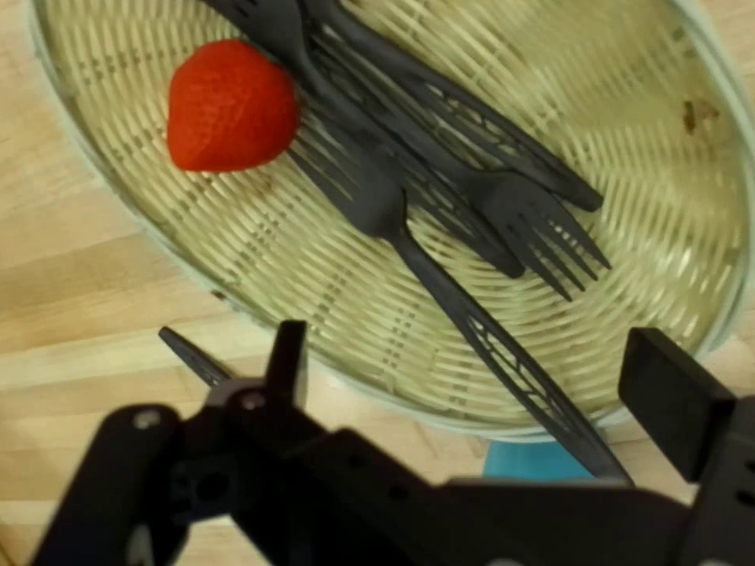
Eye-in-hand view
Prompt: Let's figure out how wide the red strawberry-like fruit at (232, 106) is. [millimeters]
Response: About 44 mm

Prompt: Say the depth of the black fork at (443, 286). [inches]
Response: About 8.2 in

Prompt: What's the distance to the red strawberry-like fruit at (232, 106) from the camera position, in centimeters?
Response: About 18.9 cm

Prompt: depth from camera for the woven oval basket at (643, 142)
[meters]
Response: About 0.194 m

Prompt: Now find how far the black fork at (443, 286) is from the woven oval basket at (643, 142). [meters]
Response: About 0.082 m

